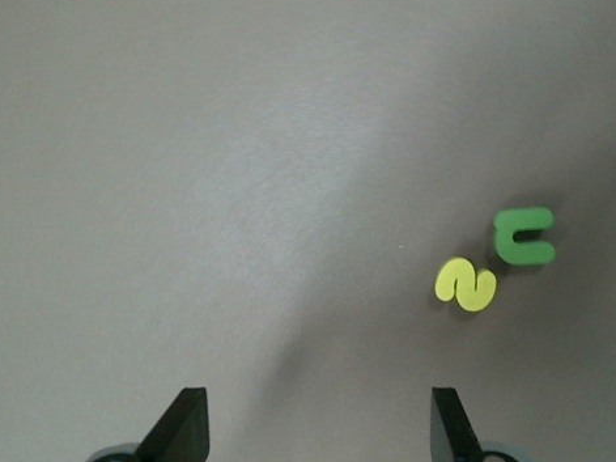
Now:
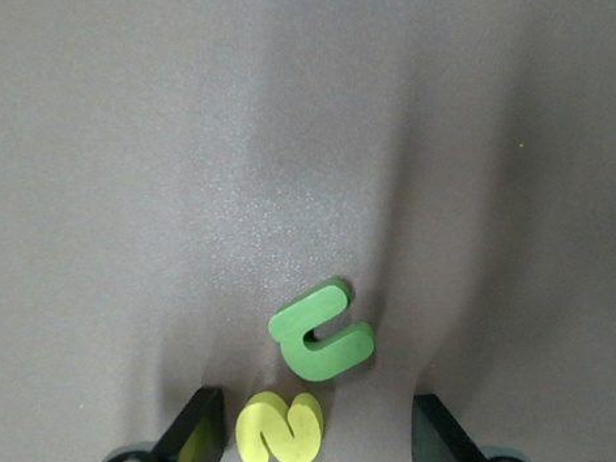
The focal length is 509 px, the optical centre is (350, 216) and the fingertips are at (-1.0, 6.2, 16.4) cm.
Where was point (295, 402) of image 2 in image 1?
[485, 270]
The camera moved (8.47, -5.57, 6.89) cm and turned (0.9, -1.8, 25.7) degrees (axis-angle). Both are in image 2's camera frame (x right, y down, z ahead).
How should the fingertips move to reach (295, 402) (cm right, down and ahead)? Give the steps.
Same point in image 1: (485, 270)
Lens distortion: small
With the camera's turn undone = (485, 270) rotated by (-0.9, 1.8, -25.7) degrees = (514, 210)
Parallax in x = 514 - 295 = 219 px
Pixels from centre = 514 - 350 = 164 px
Depth = (focal length · move right - pixels from centre · move ahead) / parallax = (509 · 8.47 - 164 · 6.89) / 219 = (4311.23 - 1129.96) / 219 = 3181.27 / 219 = 14.5 cm
Right of the camera = (x - centre x) · depth / focal length = (295 - 350) · 14.5 / 509 = -1.6 cm
Down from the camera = (y - centre y) · depth / focal length = (402 - 216) · 14.5 / 509 = 5.3 cm
Offset = (right, down, depth) - fingertips = (-1.6, 5.3, 14.5) - (-1.0, 6.2, 16.4) = (-0.6, -0.9, -1.9) cm
Between the fingers? maybe
